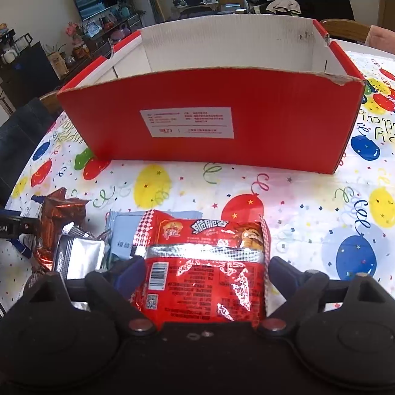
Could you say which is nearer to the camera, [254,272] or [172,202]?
[254,272]

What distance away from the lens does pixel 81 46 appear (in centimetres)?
217.7

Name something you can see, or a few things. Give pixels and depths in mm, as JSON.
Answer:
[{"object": "red snack packet", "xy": [204, 270], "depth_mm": 136}, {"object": "open red cardboard box", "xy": [213, 122], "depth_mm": 181}, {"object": "Oreo packet", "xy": [84, 257], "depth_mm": 154}, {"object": "light blue packet", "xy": [122, 231], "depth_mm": 185}]

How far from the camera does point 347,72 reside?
0.425 feet

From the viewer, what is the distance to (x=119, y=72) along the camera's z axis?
27.6 cm

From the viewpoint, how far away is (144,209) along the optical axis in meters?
0.218

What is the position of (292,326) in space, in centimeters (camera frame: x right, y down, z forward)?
(2.7, 3.7, 5.3)

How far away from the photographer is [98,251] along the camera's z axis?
15.9 centimetres

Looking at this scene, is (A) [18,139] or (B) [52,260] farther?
(A) [18,139]

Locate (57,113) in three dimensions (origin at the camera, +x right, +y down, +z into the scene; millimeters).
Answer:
(-411, -248, 541)

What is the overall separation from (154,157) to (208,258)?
14.2 cm

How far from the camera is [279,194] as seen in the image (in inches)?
7.74

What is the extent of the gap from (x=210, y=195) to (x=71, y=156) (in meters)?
0.227

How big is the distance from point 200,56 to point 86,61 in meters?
2.784

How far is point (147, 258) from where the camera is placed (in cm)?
15.0

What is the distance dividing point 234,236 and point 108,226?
0.114 meters

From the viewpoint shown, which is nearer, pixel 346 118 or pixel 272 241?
pixel 346 118

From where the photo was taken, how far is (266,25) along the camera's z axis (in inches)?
9.78
